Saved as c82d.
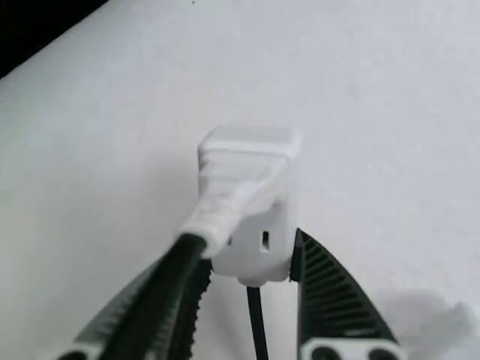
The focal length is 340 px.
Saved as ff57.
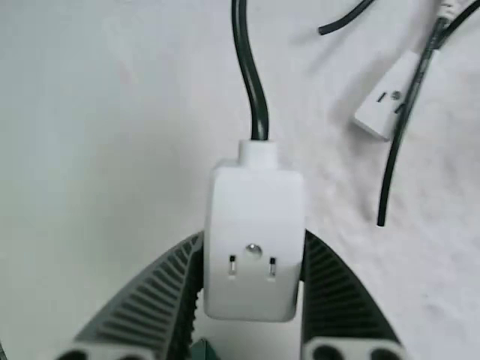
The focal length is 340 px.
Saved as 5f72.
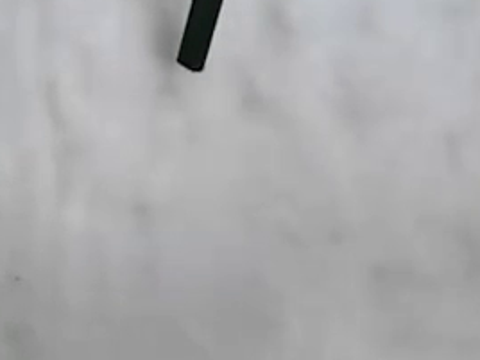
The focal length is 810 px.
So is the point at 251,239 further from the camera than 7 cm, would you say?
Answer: Yes
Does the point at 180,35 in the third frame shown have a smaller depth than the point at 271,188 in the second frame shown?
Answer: No
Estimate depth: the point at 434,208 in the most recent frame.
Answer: 13.4 cm
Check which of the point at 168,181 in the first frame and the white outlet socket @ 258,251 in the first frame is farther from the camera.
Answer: The point at 168,181 in the first frame
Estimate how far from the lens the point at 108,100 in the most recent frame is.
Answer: 13.6 cm
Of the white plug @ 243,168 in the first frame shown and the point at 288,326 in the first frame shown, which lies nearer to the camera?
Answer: The white plug @ 243,168 in the first frame shown
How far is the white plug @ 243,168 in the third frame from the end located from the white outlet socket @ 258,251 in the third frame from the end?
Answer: 3.0 cm
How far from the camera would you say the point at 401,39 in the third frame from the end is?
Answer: 16.0 cm
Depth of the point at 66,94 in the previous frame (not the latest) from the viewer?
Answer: 25.8 cm
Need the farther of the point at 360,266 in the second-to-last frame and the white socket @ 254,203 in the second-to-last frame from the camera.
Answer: The point at 360,266 in the second-to-last frame
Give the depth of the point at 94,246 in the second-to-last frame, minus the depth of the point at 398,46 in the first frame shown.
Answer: 11.9 cm
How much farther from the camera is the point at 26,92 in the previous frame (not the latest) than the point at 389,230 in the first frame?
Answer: 11.0 cm
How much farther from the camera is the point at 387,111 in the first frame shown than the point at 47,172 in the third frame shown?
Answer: 2.3 cm
